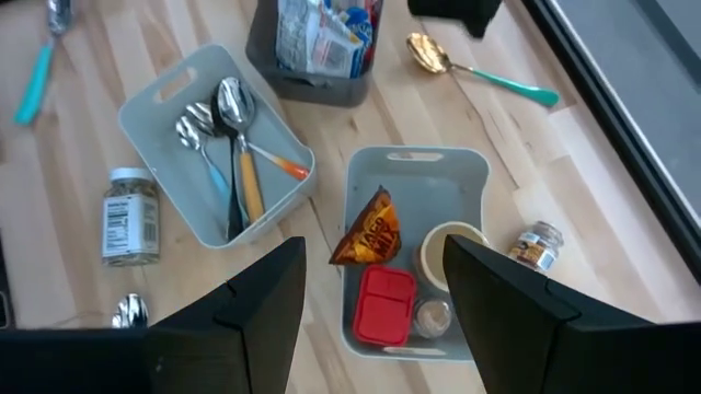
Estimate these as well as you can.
To nudge the cup with the gripper, which way should the gripper head, left or right, from the camera's view? Answer: Right.
If this photo were flipped horizontally, which side would the light bin near column 466, row 174 be on, left or right? Answer: Left.
In a list sorted by decreasing x-coordinate, would an object exactly at the image centre come before or after the light bin near column 466, row 174? Answer: After.
